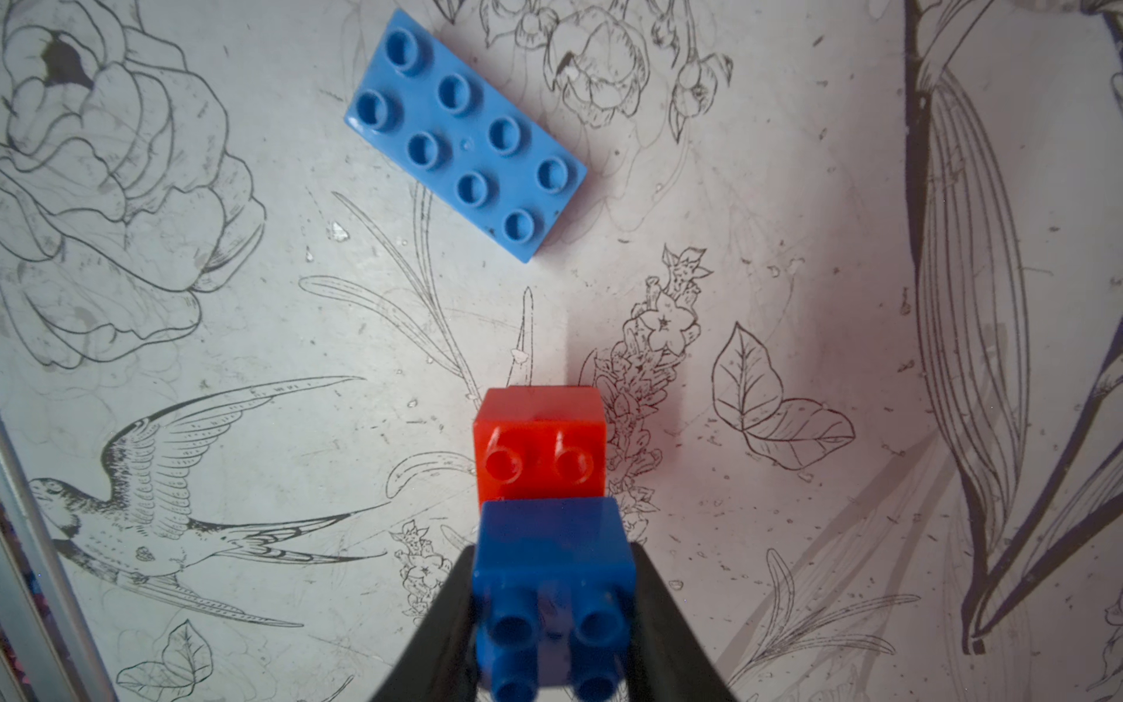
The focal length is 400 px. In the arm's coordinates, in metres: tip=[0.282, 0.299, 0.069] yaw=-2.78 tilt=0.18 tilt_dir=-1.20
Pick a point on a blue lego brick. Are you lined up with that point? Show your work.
Blue lego brick: at (427, 110)
Going straight down, the gripper lands at: (553, 569)
Offset right in the image ≈ -0.036 m
Offset up in the image ≈ 0.101 m
Image right, in the arm's axes = (cos(yaw), sin(yaw)) = (cos(-2.78), sin(-2.78)) = (-0.935, -0.354)
Image up, in the arm's axes = (-sin(yaw), cos(yaw)) = (0.354, -0.935)
Move = offset right × image right + offset up × image up = -0.036 × (-0.935, -0.354) + 0.101 × (0.354, -0.935) = (0.069, -0.082) m
Goal = tip + move = (0.282, 0.299) + (0.069, -0.082) = (0.351, 0.217) m
Length of the move = √(0.069² + (-0.082)²) = 0.107 m
Lined up (within 0.02 m)? 0.107 ≥ 0.02, so no
